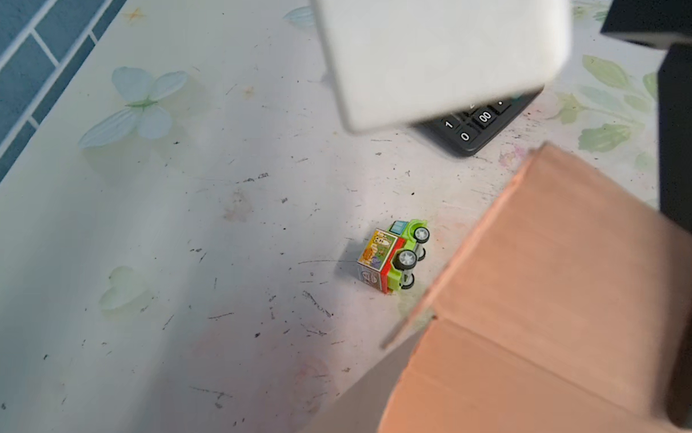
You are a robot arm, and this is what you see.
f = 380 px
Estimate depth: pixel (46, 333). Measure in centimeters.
Approximately 27.5 cm.
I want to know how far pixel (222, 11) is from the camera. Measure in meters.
About 0.474 m.
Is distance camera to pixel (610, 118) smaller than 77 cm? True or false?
true
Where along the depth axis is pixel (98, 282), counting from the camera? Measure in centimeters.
Roughly 29.5 cm from the viewpoint.
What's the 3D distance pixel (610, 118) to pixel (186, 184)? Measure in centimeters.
Approximately 38.5 cm.
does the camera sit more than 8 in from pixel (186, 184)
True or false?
true
